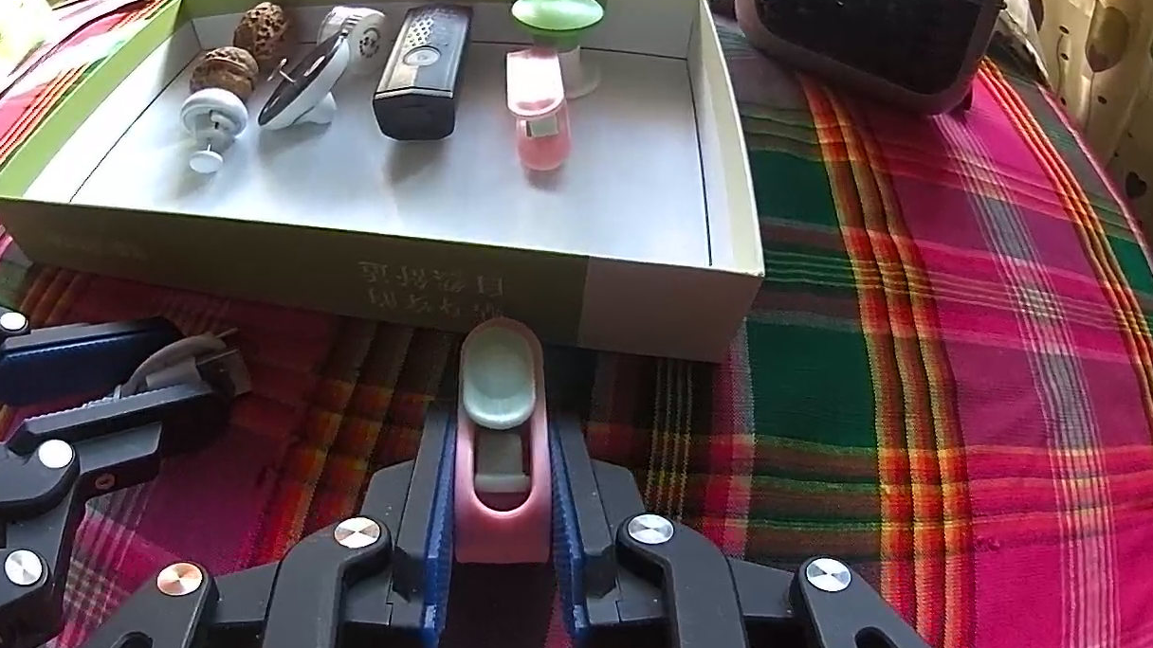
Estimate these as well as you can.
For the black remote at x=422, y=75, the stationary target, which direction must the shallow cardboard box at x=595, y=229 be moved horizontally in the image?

Left.

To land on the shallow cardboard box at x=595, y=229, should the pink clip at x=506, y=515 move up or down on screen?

Up.

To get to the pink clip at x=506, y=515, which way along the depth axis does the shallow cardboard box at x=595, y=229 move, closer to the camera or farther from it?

Closer.

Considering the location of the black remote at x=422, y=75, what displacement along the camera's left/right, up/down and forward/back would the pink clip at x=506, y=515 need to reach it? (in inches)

1.0 in to the left, 4.2 in up, 3.3 in forward.

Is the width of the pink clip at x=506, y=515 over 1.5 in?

No.

